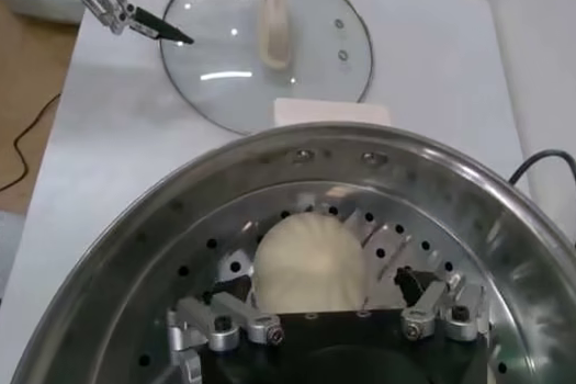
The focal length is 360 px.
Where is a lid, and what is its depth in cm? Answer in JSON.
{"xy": [226, 80], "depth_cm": 44.8}
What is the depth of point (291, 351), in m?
0.14
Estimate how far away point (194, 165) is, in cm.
19.7
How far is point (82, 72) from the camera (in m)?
0.43
